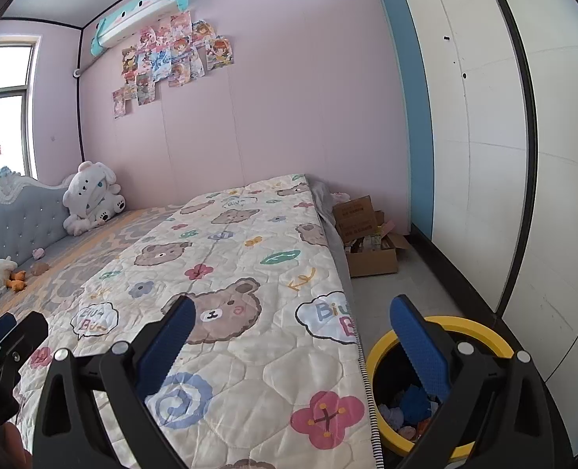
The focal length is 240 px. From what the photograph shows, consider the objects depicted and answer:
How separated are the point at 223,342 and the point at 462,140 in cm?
116.8

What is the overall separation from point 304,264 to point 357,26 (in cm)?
172.8

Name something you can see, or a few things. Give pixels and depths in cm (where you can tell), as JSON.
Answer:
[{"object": "yellow-rimmed trash bin", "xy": [489, 332]}, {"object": "open cardboard box", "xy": [365, 240], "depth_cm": 162.5}]

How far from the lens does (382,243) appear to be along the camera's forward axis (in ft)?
5.482

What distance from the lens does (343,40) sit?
125.5 centimetres

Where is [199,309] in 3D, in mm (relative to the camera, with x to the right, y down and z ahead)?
(-186, 157, 462)

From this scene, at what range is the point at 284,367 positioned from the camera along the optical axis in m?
0.309

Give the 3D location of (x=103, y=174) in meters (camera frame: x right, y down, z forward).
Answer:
(-1.646, -0.517, 1.617)

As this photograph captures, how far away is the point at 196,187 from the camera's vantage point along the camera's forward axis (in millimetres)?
1802

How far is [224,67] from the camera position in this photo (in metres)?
1.414

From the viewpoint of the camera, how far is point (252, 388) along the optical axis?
0.901 feet

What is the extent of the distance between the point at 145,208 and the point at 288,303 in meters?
1.961

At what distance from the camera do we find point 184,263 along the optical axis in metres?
0.701

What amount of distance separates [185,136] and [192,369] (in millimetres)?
1774

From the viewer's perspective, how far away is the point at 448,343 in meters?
0.069

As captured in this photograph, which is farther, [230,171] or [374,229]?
[230,171]

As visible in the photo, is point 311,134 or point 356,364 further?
point 311,134

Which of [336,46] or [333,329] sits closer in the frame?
[333,329]
